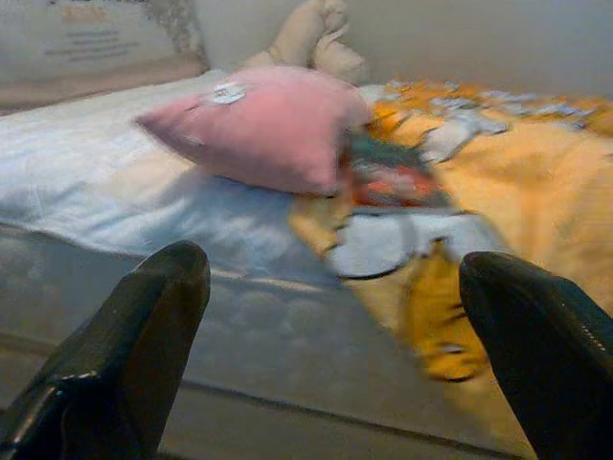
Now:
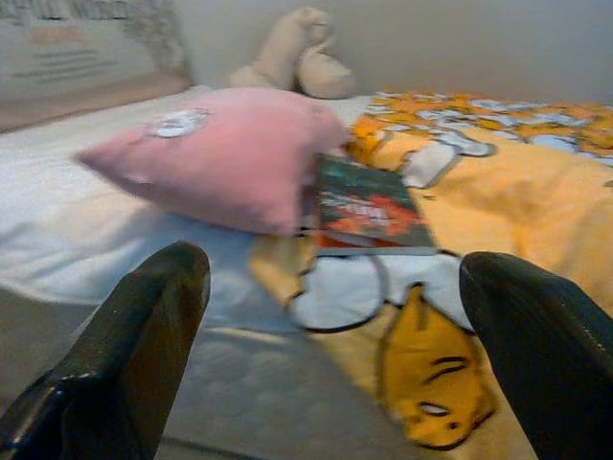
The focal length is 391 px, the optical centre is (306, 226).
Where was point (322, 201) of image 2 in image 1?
[355, 167]
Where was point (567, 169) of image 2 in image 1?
[575, 143]
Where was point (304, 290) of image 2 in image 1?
[339, 243]
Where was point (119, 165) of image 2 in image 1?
[178, 127]
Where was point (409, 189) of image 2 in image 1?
[429, 161]
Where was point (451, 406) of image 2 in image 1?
[466, 345]
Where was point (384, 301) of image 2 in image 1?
[410, 253]
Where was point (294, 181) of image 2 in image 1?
[331, 147]
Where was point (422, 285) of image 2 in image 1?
[444, 240]
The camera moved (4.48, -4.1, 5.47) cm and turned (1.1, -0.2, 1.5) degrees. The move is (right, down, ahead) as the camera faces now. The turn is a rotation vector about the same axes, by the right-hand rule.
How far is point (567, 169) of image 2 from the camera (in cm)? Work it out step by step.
Match in image 1: (575, 143)
Lens distortion: small
Without the rotation = (575, 143) rotated by (-1.1, 0.2, -1.5) degrees = (574, 144)
Parallax in y = 144 - 169 = -25 px
Pixels from centre = 144 - 226 = -82 px
Depth = (focal length * move down - pixels from centre * move ahead) / parallax = (391 * (-4.1) - (-82) * 5.47) / (-25) = (-1603.1 - (-448.54)) / (-25) = -1154.56 / (-25) = 46.2 cm
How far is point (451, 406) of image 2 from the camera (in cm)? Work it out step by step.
Match in image 1: (466, 345)
Lens distortion: small
Without the rotation = (466, 345) rotated by (-1.1, 0.2, -1.5) degrees = (472, 349)
Parallax in y = 349 - 406 = -57 px
Pixels from centre = 349 - 226 = 123 px
Depth = (focal length * move down - pixels from centre * move ahead) / parallax = (391 * (-4.1) - 123 * 5.47) / (-57) = (-1603.1 - 672.81) / (-57) = -2275.91 / (-57) = 39.9 cm
